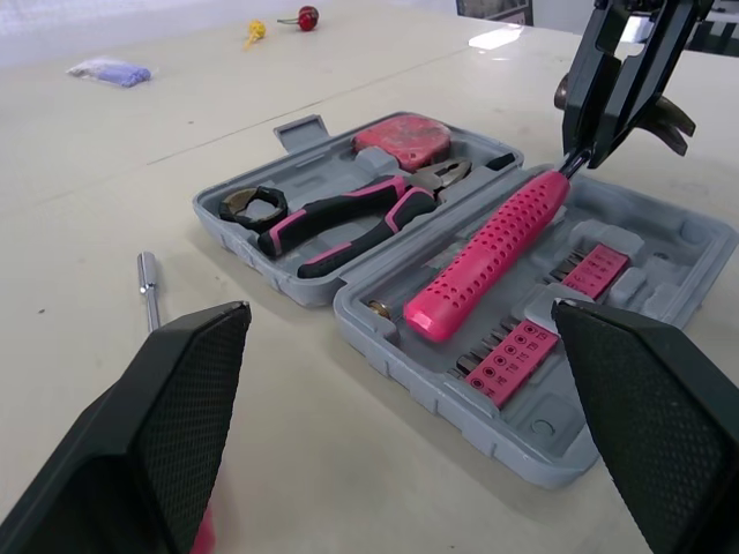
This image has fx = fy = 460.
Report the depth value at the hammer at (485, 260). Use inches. around 8.1 in
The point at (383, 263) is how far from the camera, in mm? around 228 mm
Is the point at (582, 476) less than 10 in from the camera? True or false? true
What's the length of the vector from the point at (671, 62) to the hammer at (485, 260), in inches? around 4.7 in
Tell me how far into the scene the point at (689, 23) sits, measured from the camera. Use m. around 0.189 m
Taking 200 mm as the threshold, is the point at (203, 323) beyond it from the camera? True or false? false
